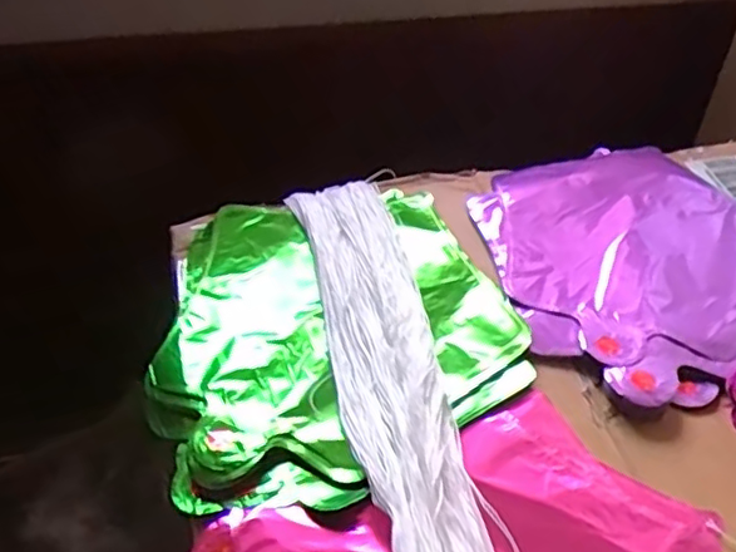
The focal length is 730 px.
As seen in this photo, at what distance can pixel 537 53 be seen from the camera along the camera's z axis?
107.6 centimetres

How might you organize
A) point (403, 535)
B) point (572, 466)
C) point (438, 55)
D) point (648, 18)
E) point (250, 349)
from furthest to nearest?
point (648, 18)
point (438, 55)
point (250, 349)
point (572, 466)
point (403, 535)

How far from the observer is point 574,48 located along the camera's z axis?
1.099 metres

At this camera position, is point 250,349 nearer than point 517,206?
Yes

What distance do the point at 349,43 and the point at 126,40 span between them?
27.2cm

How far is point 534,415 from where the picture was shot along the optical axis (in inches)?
17.65

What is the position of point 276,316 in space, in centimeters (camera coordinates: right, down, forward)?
(-6.3, 2.8, 50.9)

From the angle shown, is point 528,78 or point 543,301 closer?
point 543,301

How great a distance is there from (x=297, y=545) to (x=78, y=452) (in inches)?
28.76

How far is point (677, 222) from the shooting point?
584 mm

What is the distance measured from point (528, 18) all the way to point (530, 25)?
1.4 centimetres

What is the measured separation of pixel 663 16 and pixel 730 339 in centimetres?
77.5

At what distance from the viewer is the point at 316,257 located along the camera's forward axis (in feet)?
1.779

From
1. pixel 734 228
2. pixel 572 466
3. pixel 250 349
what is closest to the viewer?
pixel 572 466

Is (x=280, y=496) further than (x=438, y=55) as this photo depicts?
No

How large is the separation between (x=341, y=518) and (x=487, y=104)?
860 mm

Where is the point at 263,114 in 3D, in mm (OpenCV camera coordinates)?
(-141, -219, 998)

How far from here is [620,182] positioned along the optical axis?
24.72 inches

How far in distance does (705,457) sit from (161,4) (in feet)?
2.390

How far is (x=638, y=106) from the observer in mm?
1241

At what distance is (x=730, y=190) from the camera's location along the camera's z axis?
2.072 feet

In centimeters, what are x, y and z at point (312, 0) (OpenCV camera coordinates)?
(-6.9, -34.5, 91.5)

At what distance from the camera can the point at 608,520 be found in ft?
1.297
